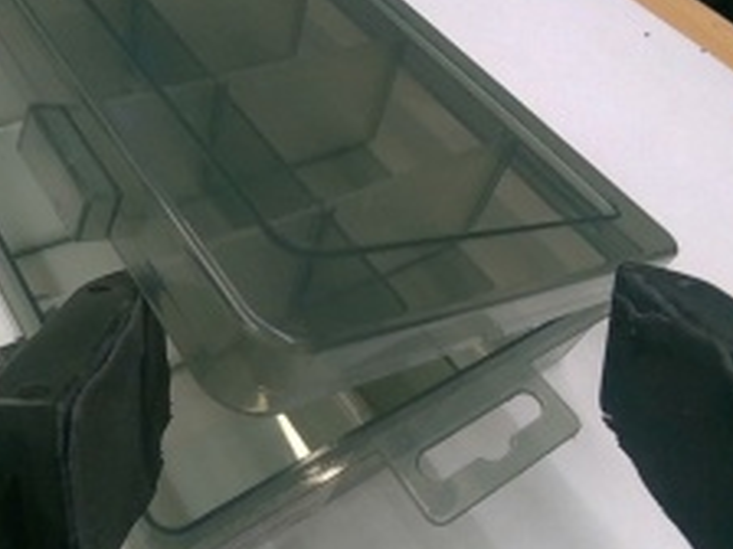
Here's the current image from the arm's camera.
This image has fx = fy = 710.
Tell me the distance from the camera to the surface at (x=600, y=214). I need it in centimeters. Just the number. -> 18.0
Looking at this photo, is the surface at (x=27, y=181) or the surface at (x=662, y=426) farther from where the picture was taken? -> surface at (x=27, y=181)
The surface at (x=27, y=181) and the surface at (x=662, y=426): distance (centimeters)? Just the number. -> 17.5
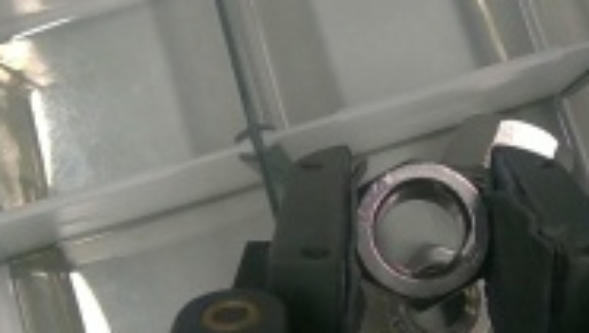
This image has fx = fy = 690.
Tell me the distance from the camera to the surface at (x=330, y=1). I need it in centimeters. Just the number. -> 15.4
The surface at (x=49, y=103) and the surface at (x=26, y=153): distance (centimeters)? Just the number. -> 1.2
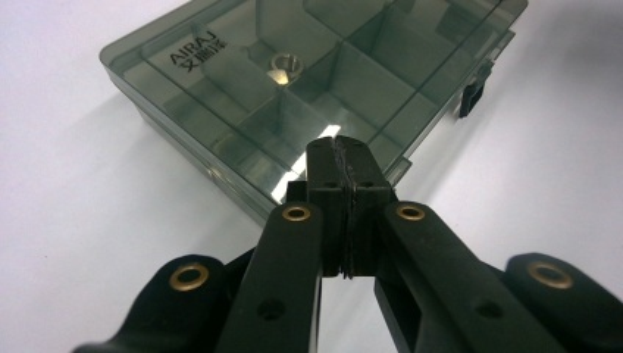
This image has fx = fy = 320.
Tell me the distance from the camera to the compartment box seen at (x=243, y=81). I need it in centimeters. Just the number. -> 15.9
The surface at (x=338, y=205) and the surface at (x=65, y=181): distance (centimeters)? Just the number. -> 15.1
